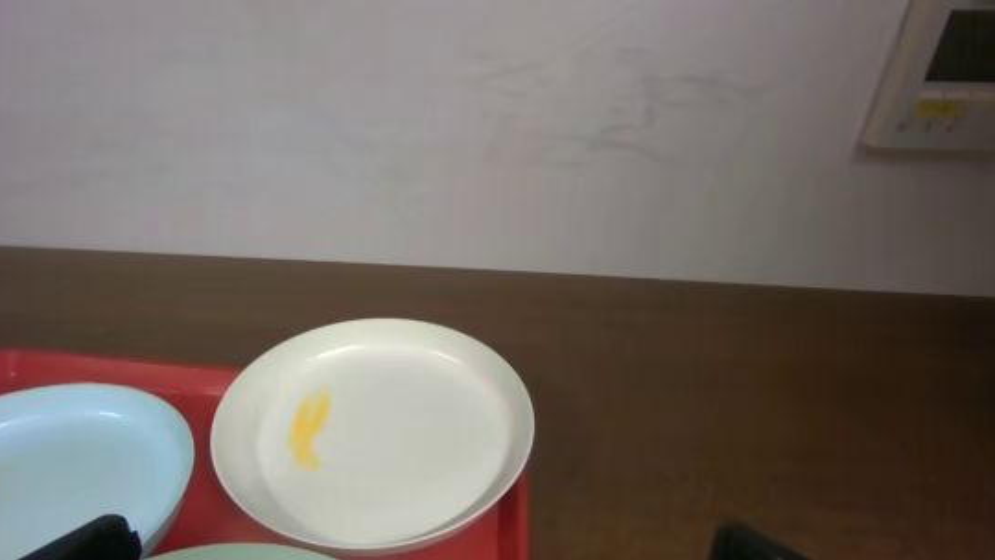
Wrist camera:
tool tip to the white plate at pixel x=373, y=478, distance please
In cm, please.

25 cm.

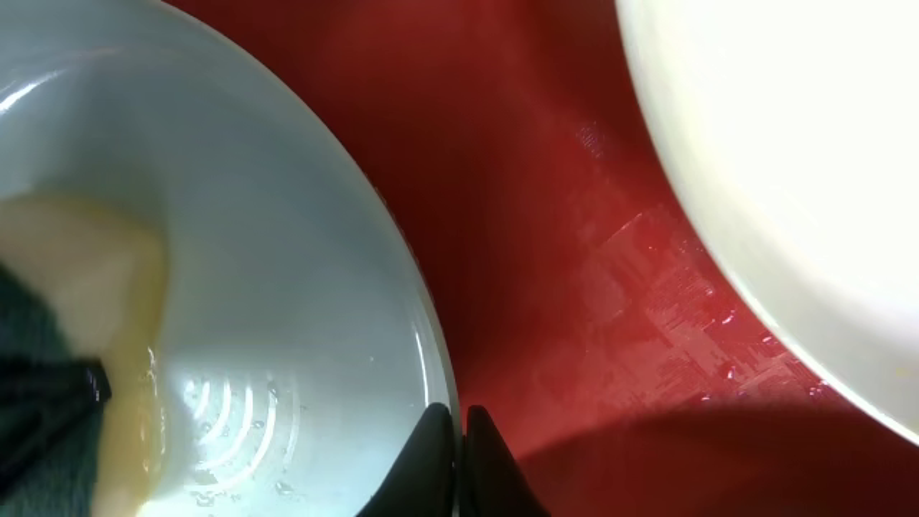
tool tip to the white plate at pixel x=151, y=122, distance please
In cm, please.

10 cm.

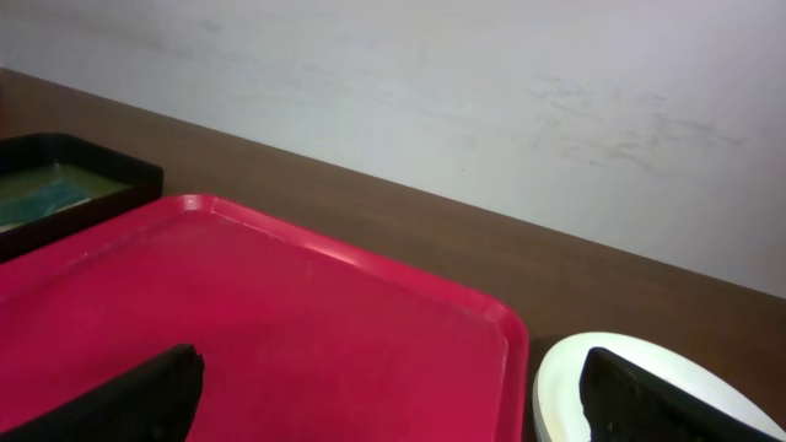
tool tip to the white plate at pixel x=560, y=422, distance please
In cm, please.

26 cm.

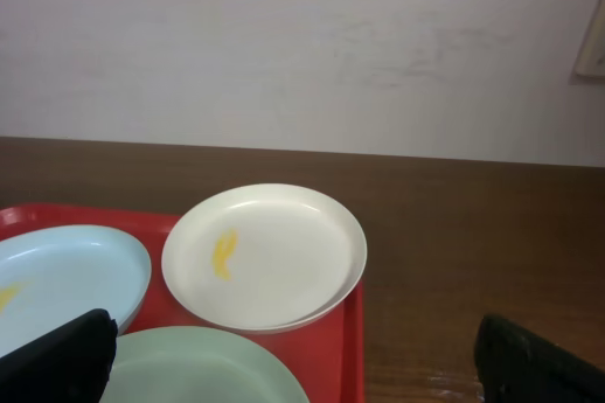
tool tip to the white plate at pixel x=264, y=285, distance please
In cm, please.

25 cm.

